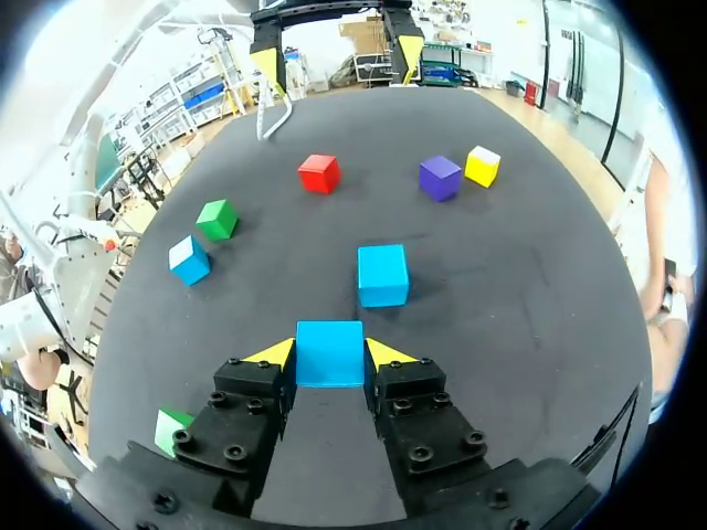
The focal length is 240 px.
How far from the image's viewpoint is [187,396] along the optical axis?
0.431 ft

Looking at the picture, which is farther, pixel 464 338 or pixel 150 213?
pixel 150 213

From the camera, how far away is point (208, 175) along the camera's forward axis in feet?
1.09

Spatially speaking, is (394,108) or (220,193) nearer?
(220,193)

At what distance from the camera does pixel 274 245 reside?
20.7cm

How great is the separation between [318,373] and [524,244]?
19.8cm

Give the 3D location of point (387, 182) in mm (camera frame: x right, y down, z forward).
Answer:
(52, -78, 233)

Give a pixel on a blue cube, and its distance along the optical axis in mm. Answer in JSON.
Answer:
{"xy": [330, 352], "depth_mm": 96}

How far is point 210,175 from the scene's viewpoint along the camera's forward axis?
1.081 feet

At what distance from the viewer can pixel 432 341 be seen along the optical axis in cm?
13.5

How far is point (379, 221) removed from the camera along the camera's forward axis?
0.20 metres

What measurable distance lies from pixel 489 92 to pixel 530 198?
437.1cm

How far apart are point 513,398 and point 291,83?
125.64 inches

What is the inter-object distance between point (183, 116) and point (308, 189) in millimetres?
4958

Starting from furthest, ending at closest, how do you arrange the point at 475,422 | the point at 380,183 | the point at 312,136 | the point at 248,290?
1. the point at 312,136
2. the point at 380,183
3. the point at 248,290
4. the point at 475,422

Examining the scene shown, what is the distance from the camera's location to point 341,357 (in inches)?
3.73

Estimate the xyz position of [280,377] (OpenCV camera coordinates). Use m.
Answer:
(-0.019, 0.040, 0.069)

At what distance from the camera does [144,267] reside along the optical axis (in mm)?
230
